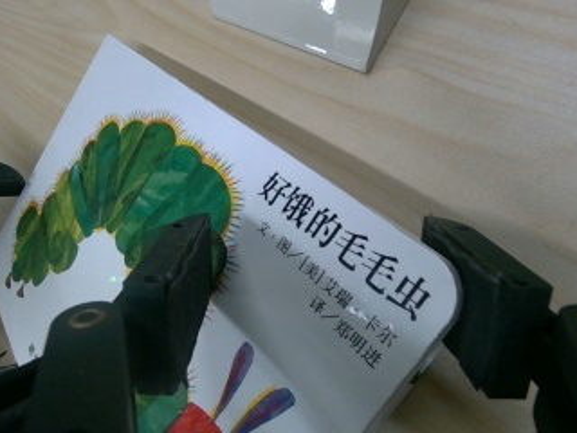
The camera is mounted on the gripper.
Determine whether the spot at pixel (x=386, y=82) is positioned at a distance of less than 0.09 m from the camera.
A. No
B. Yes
A. No
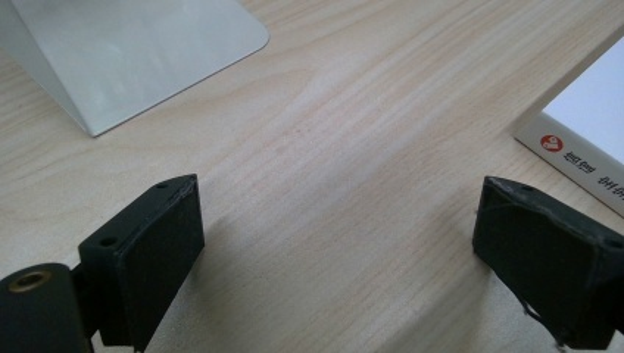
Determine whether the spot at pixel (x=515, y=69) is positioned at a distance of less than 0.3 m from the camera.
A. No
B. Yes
B. Yes
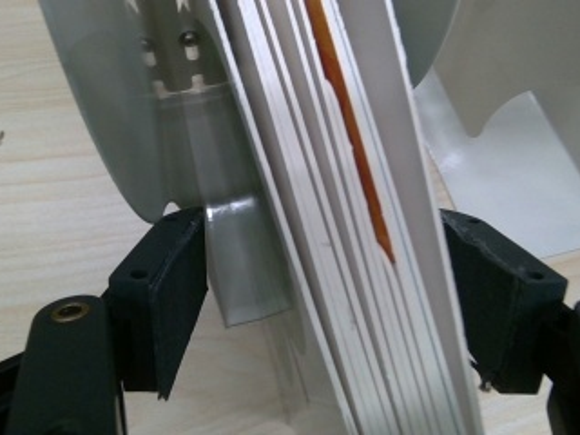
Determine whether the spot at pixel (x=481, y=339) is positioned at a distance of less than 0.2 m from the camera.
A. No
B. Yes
B. Yes
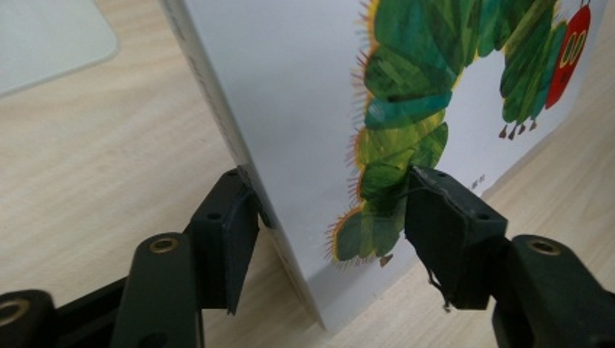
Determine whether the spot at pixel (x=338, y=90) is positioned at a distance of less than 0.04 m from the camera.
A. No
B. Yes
A. No
